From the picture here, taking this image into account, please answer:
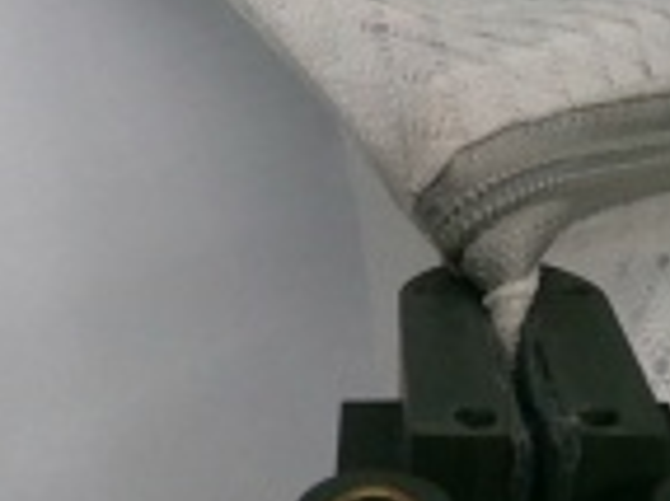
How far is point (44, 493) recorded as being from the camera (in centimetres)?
13.9

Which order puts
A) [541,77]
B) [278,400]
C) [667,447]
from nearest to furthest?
[667,447], [541,77], [278,400]

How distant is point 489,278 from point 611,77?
0.026 m

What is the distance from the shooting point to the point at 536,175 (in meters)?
0.101

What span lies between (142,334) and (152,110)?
0.168 feet

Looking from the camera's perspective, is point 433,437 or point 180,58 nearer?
point 433,437

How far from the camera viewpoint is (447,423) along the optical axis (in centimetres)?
7.7

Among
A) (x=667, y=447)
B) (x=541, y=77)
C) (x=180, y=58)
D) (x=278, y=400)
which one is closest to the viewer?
(x=667, y=447)

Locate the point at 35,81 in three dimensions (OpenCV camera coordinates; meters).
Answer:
(-0.055, -0.031, 0.193)

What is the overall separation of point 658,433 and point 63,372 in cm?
10.2

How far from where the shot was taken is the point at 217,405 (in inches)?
5.94

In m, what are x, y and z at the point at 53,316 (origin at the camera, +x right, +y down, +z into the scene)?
(-0.043, 0.010, 0.159)

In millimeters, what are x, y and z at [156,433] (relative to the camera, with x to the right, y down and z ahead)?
(-25, 26, 147)

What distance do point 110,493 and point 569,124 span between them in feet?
0.266

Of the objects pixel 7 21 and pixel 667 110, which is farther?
pixel 7 21

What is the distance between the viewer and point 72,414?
14.8 centimetres

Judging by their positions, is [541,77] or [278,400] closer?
[541,77]

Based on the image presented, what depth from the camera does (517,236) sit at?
0.101m

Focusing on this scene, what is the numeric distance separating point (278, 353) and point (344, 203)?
34mm

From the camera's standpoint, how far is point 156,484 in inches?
5.57

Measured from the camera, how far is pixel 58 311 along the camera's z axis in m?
0.160

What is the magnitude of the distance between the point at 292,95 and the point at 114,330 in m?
0.062

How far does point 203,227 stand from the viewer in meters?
0.173
